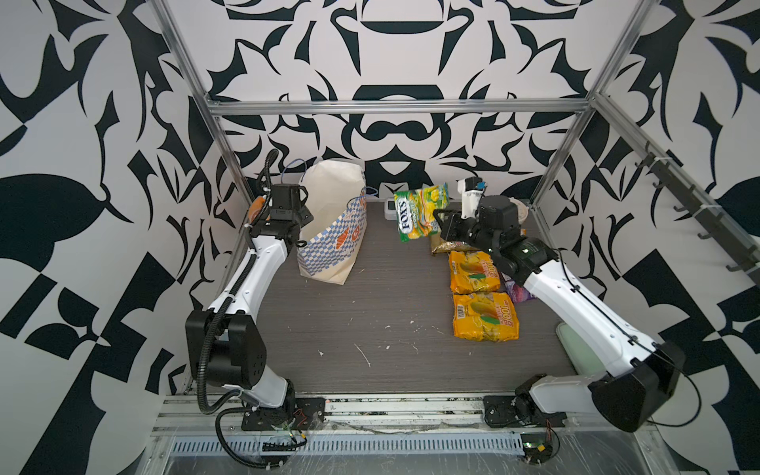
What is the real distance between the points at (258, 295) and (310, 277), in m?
0.43
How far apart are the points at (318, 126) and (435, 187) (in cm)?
51.0
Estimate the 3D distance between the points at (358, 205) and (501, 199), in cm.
43.7
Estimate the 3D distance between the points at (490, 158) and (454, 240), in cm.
61.0
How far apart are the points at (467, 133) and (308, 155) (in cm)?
58.2
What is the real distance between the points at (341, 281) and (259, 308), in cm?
46.4
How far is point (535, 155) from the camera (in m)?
1.12
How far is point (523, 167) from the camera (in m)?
1.15
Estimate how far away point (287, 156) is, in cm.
112.4
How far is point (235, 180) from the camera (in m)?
1.16
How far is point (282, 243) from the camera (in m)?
0.58
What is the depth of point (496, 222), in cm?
55.9
